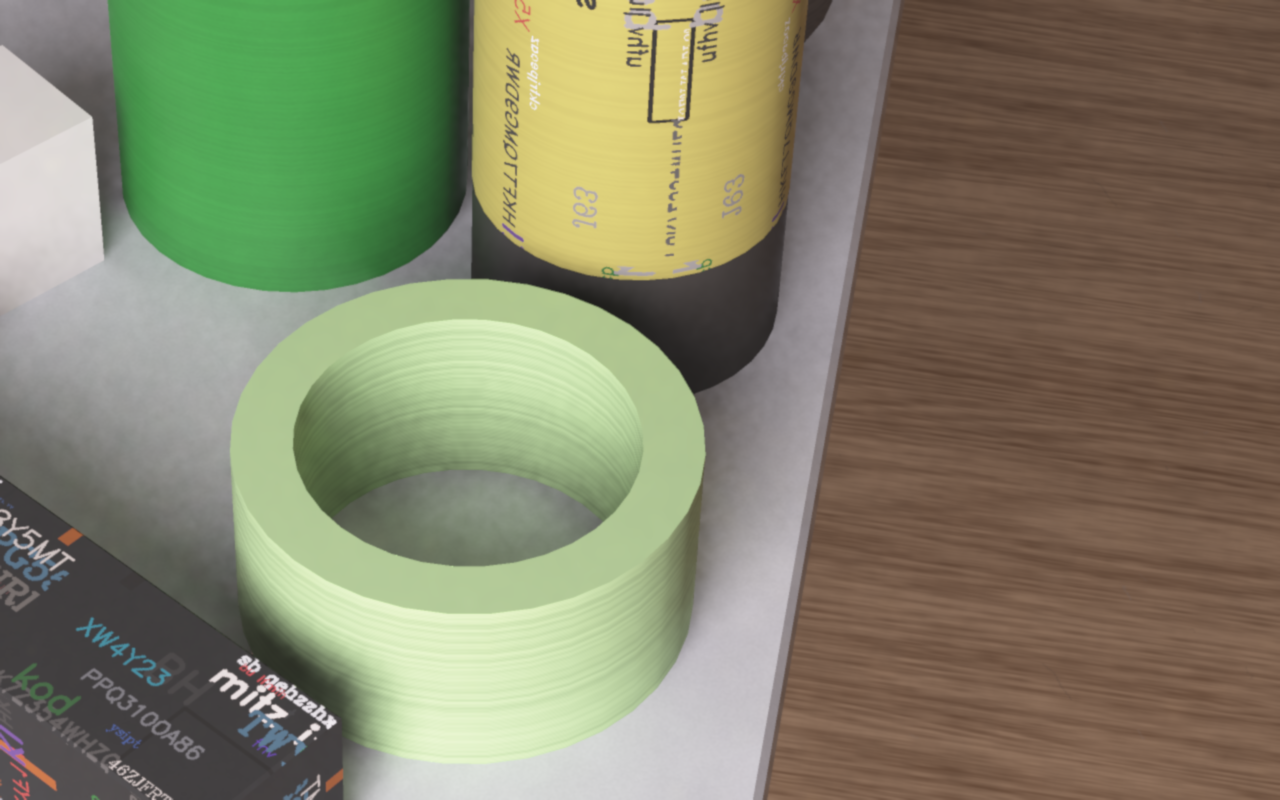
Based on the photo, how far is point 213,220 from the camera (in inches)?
33.10

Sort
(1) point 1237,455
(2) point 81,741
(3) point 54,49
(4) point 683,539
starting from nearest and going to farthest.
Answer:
1. (2) point 81,741
2. (4) point 683,539
3. (3) point 54,49
4. (1) point 1237,455

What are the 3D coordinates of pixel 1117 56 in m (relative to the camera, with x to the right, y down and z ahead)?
(0.263, -0.190, 1.911)

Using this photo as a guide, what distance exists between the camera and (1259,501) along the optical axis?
1668 mm

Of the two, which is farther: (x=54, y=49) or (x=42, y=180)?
(x=54, y=49)

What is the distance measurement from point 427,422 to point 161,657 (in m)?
0.109

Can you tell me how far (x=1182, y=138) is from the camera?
186.3 cm

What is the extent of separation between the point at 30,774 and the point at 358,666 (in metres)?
0.072

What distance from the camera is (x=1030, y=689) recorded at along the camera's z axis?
5.168 ft

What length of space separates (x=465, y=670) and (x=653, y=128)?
131 millimetres

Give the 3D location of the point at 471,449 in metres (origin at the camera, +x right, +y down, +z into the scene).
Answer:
(-0.039, 0.012, 0.807)

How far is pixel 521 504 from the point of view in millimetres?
804

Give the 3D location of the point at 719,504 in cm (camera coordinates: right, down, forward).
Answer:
(1.9, 2.4, 80.7)

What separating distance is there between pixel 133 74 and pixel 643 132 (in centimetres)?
13.6

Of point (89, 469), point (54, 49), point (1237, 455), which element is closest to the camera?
point (89, 469)

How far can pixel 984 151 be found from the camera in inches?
72.74

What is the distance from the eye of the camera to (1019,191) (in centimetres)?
182.5

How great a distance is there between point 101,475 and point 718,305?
0.490 feet

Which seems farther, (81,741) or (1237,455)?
(1237,455)

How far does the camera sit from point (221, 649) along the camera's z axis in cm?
71.7

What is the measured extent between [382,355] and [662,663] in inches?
3.69

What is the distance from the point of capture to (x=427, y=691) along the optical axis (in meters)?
0.732

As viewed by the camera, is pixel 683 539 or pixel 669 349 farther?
pixel 669 349
